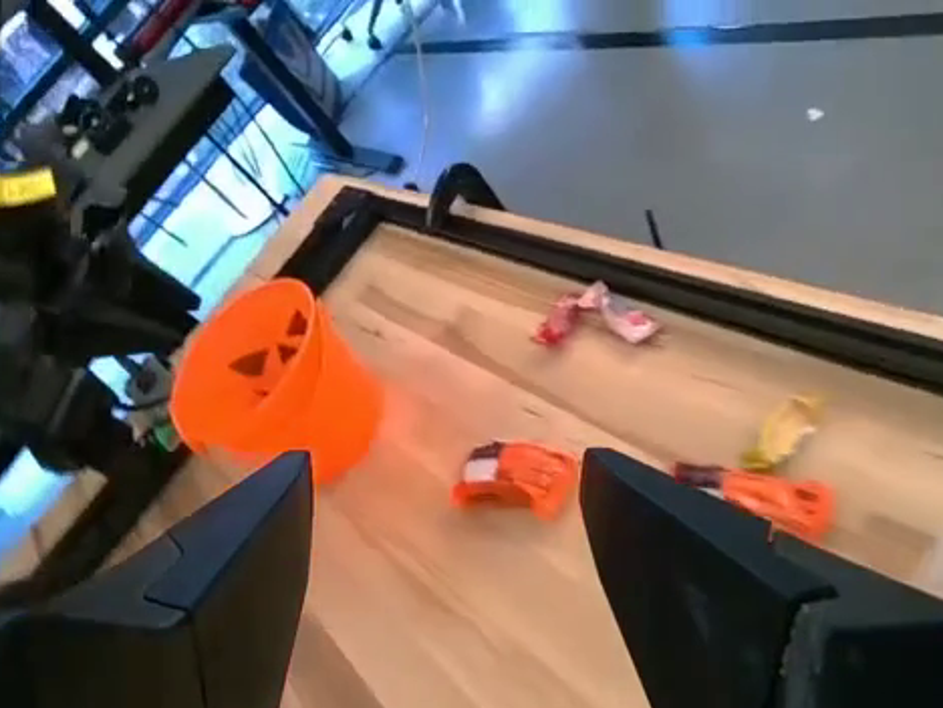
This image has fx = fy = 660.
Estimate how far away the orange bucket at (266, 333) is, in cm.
56.1
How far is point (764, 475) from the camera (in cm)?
34.8
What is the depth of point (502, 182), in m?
2.13
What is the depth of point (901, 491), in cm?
31.3
